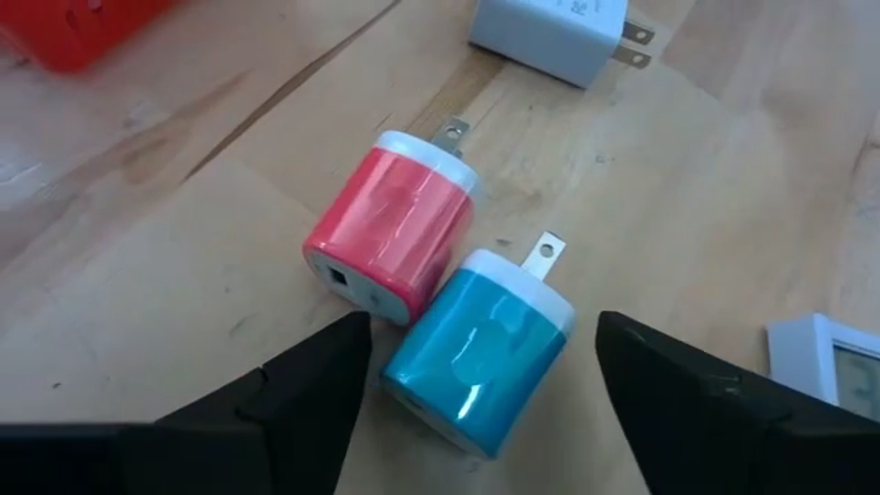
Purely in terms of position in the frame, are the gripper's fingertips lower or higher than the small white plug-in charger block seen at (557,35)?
lower
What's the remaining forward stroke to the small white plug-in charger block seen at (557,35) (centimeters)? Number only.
6.0
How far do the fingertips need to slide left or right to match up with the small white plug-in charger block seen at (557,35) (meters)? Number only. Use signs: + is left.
-0.026
